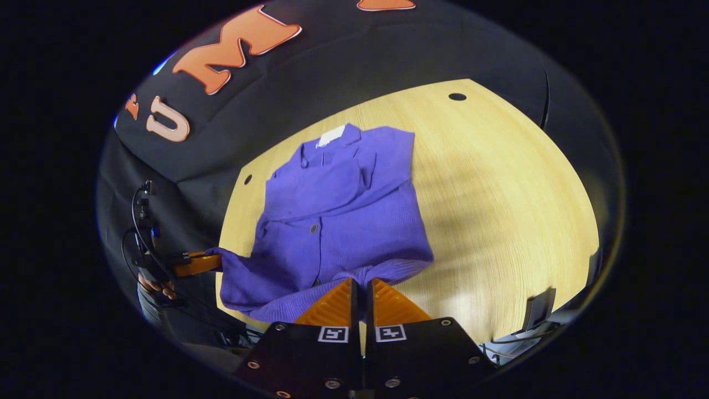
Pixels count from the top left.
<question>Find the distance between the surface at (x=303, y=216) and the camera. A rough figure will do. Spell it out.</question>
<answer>Thirty-five centimetres.</answer>
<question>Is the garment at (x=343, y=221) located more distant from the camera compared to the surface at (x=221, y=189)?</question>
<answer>No.</answer>
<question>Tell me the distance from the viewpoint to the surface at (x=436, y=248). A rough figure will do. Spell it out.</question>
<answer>Twenty-three centimetres.</answer>
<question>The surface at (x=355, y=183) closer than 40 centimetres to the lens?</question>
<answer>Yes.</answer>
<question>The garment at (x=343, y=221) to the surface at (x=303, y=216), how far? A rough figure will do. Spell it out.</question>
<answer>Nine centimetres.</answer>
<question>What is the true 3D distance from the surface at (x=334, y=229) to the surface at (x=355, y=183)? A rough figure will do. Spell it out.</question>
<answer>Ten centimetres.</answer>
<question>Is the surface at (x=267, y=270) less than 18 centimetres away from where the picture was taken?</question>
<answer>No.</answer>
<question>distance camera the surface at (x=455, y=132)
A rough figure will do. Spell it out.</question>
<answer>Thirty-one centimetres.</answer>
